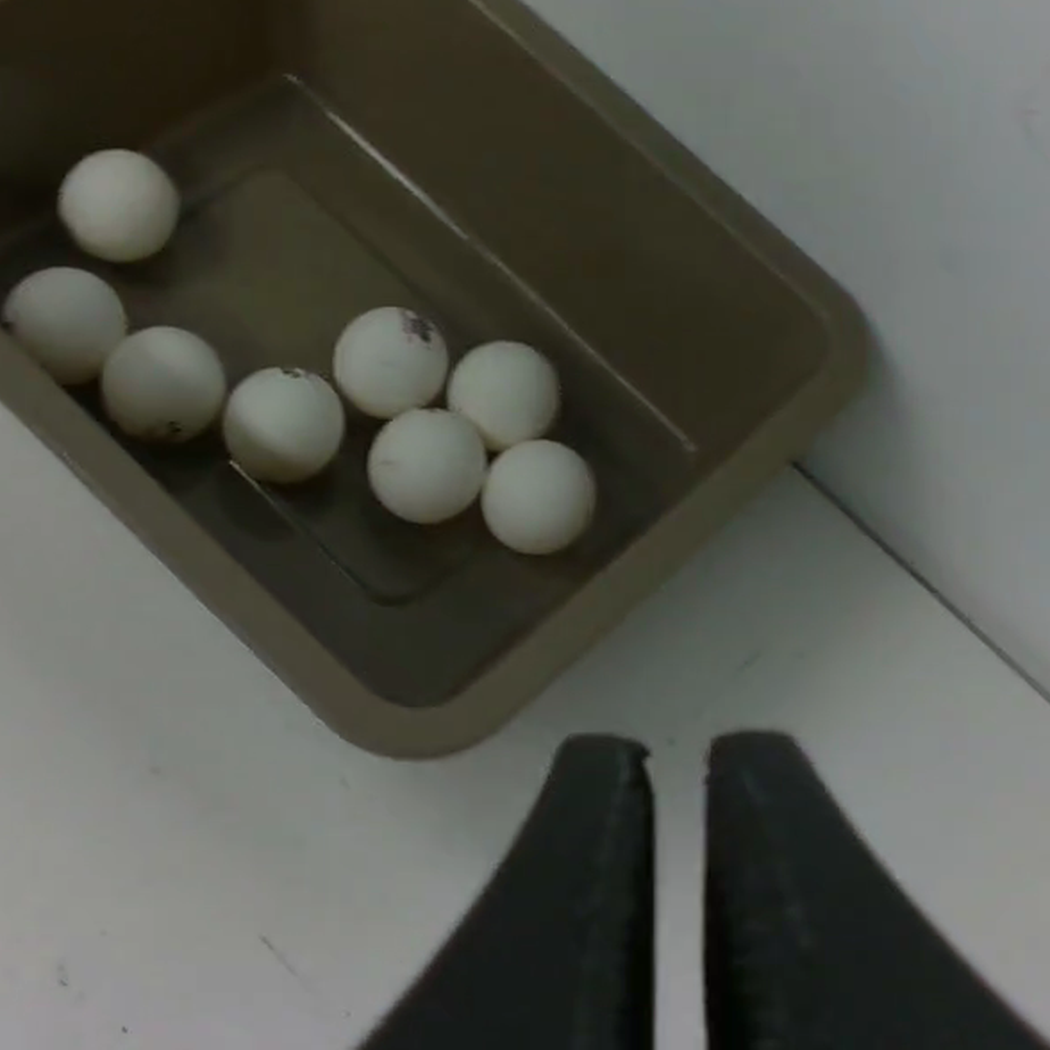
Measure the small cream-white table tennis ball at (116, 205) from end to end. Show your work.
Physical size ≈ 4.1 cm
Edges: (59, 205), (177, 205)
Apparent size = 177 - 59 = 118 px
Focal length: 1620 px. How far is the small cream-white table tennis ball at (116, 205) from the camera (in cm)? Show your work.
Distance from the camera = focal length × physical size / apparent size = 1620 × 4.1 / 118 = 56.3 cm
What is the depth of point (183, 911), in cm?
49.4
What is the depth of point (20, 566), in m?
0.534
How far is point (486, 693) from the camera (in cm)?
45.3
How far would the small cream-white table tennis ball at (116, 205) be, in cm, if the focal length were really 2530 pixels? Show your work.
Distance from the camera = focal length × physical size / apparent size = 2530 × 4.1 / 118 = 87.9 cm
